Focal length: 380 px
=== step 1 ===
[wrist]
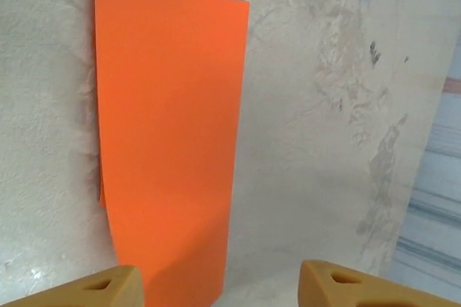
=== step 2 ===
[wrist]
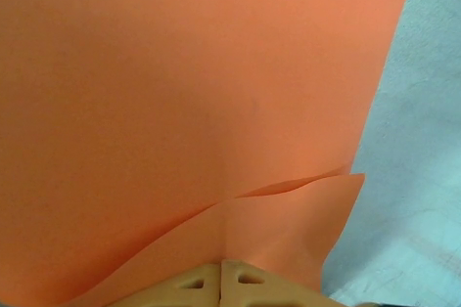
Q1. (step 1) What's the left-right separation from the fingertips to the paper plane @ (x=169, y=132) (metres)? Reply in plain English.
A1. Probably 0.025 m to the left.

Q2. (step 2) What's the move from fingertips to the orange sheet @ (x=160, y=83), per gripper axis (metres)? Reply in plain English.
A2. 0.009 m to the left, 0.053 m up and 0.010 m back, relative to the hand.

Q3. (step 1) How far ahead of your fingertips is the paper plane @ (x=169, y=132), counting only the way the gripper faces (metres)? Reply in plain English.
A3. Looks like 0.109 m.

